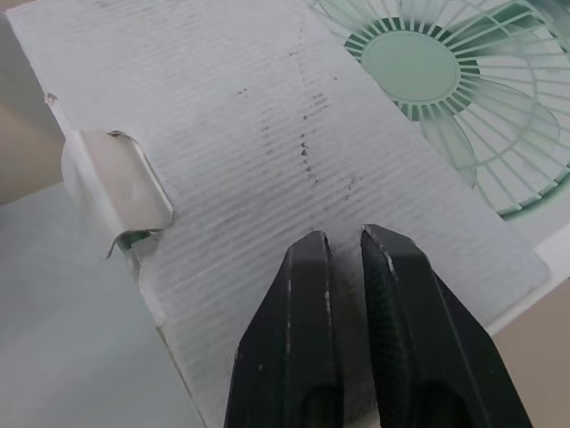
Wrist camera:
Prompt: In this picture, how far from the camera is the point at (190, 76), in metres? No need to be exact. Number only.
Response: 0.13

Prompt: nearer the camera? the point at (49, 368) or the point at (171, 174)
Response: point at (171, 174)

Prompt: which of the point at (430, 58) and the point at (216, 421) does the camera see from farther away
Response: point at (430, 58)

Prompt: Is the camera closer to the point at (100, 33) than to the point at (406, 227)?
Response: No.

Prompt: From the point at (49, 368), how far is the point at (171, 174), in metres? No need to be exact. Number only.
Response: 0.10

